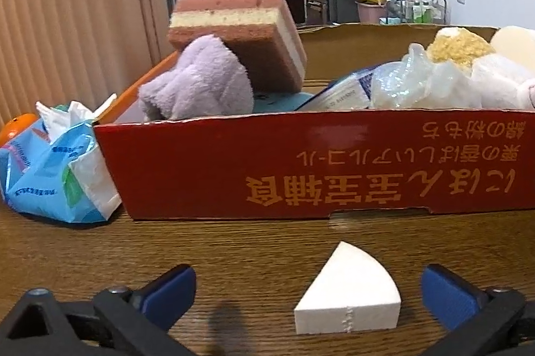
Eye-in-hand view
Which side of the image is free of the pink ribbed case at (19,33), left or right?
Right

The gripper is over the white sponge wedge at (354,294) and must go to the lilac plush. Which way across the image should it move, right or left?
Left

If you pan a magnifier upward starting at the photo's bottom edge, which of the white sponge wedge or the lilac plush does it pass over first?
The white sponge wedge

